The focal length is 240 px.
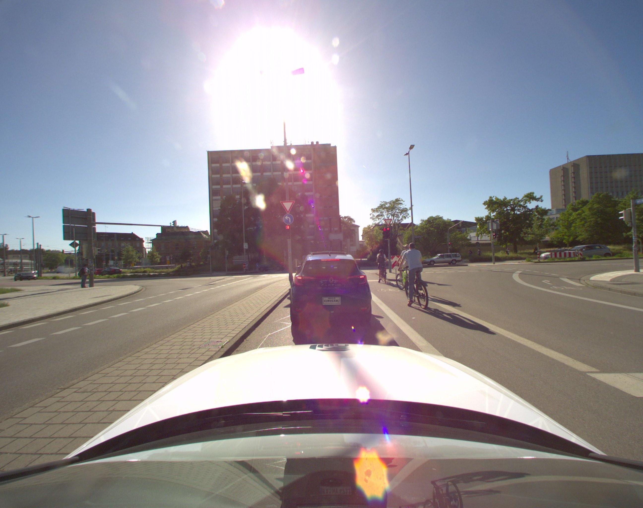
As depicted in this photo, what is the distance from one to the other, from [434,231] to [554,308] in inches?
1491

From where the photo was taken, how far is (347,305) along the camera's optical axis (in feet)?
16.2

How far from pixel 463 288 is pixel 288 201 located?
10028mm

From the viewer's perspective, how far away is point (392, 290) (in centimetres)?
962

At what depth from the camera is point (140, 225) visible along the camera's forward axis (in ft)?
76.1

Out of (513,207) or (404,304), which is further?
(513,207)

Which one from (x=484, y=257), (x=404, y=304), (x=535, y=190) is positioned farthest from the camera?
(x=535, y=190)

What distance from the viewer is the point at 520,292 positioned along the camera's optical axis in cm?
871

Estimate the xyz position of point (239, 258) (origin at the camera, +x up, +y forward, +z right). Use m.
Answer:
(-1.68, 67.27, -24.27)

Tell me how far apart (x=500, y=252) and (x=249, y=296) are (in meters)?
51.0

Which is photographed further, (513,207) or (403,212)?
(403,212)

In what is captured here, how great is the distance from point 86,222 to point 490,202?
188 feet

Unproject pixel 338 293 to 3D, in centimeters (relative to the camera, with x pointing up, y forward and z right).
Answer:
(-83, 500, 26)

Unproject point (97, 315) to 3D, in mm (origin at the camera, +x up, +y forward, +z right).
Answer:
(-1879, 7257, -6886)

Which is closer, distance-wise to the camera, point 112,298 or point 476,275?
point 112,298

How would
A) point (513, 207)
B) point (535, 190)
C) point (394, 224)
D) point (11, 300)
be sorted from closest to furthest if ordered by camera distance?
point (11, 300), point (535, 190), point (513, 207), point (394, 224)

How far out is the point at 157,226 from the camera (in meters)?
24.8

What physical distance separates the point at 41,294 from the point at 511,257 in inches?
1987

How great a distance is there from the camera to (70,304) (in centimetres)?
958

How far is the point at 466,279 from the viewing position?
12608 mm

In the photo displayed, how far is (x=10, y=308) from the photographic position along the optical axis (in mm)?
9907

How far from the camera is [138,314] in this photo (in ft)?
23.2

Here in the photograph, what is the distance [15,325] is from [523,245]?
64.3m
